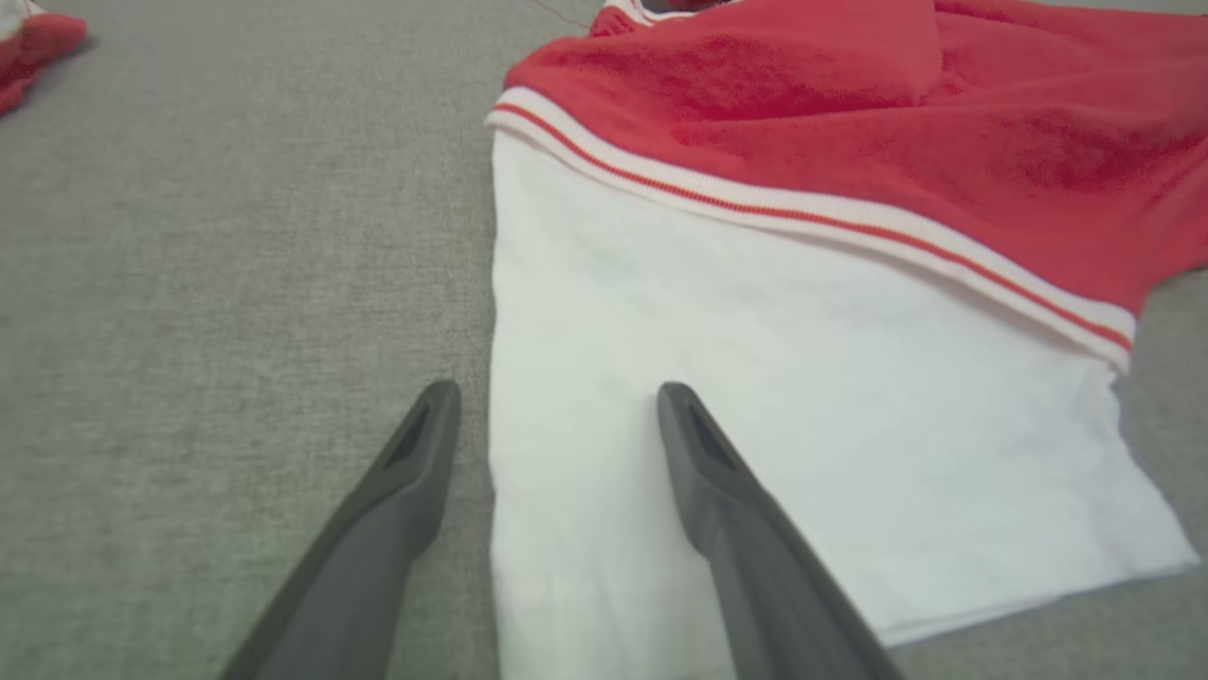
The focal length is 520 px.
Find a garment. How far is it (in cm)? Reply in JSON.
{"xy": [850, 211], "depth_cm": 13.2}
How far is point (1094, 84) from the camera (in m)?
0.149
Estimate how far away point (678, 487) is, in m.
0.089
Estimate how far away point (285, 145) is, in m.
0.154
